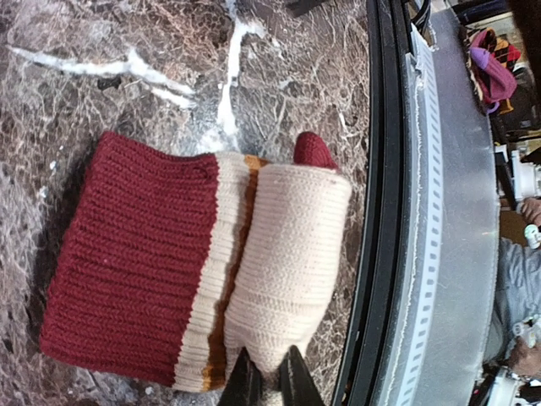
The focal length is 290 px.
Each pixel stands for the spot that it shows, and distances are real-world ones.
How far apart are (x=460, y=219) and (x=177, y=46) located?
0.313 m

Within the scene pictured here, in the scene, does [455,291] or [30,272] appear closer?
[30,272]

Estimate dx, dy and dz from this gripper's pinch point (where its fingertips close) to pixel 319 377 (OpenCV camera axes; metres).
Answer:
(0.028, 0.039, 0.042)

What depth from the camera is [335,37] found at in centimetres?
15.8

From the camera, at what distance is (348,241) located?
0.150 meters

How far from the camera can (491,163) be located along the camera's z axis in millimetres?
448

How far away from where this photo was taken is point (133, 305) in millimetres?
70

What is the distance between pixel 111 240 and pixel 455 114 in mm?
380

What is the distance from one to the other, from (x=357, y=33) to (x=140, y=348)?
219mm

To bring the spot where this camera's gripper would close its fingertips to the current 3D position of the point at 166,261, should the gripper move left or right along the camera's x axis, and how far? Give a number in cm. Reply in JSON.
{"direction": "left", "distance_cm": 2.9}

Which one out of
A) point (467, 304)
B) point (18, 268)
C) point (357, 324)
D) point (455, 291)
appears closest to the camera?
point (18, 268)

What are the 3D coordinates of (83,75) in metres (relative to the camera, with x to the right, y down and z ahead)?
(-0.059, -0.042, 0.077)

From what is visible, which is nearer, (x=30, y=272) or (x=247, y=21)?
(x=30, y=272)

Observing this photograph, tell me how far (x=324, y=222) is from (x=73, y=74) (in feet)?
0.307

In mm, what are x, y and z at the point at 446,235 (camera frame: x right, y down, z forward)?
(175, 30, 239)

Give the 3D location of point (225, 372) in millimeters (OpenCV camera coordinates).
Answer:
(-13, 57, 87)

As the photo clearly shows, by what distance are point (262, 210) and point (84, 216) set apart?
1.99 inches

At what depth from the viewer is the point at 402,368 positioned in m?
0.181

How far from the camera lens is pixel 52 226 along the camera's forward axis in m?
0.071

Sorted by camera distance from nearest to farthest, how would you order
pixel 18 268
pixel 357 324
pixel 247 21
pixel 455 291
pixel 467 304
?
1. pixel 18 268
2. pixel 247 21
3. pixel 357 324
4. pixel 455 291
5. pixel 467 304

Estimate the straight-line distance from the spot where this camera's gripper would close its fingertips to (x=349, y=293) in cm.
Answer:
7.3

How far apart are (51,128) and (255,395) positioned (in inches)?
3.81

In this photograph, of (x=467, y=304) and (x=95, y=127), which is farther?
(x=467, y=304)

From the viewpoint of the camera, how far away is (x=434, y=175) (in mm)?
224

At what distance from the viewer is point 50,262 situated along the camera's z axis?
0.069 metres

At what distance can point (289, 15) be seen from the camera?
136 mm

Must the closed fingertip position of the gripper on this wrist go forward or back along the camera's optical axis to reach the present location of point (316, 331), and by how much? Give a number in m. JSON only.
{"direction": "forward", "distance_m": 0.041}
